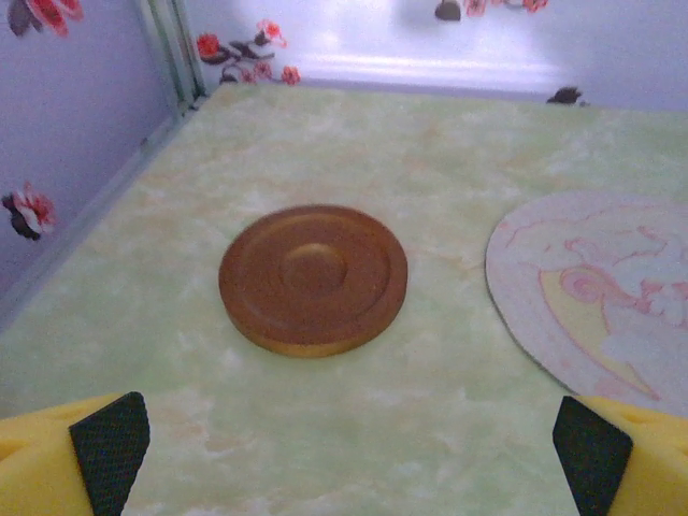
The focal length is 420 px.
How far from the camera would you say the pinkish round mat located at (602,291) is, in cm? 23.9 centimeters.
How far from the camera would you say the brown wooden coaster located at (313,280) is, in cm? 24.3 centimeters.
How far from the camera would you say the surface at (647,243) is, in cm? 26.5 centimeters.
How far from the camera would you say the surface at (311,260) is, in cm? 25.4 centimeters.
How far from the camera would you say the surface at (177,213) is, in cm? 29.8 centimeters.
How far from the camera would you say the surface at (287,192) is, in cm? 31.1 centimeters.
